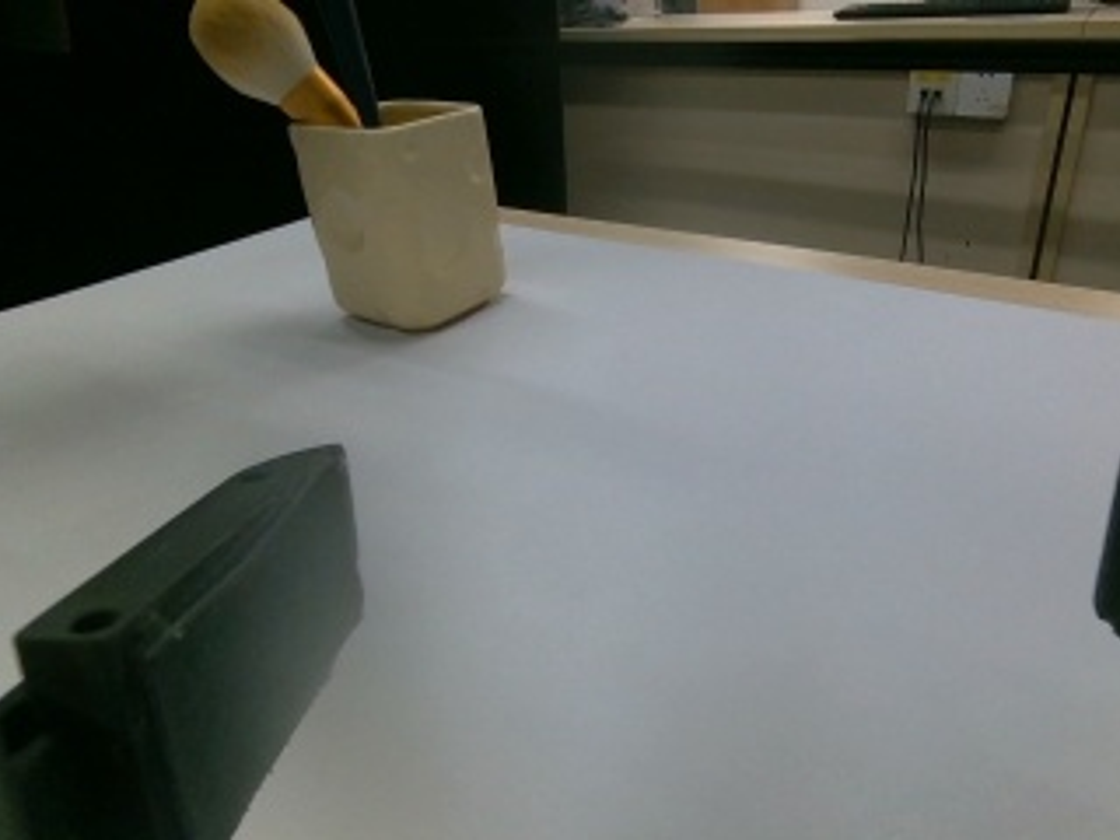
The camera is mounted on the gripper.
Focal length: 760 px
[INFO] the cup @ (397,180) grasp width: 9.8 cm.
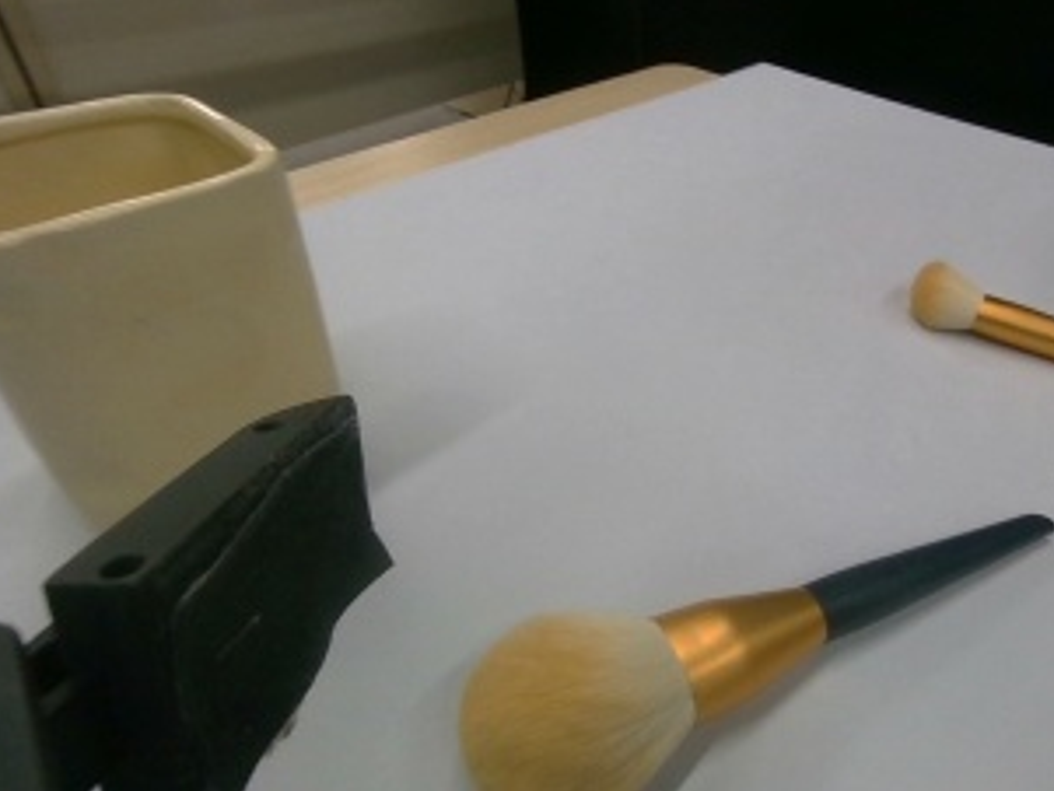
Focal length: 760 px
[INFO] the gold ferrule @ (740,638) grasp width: 2.3 cm.
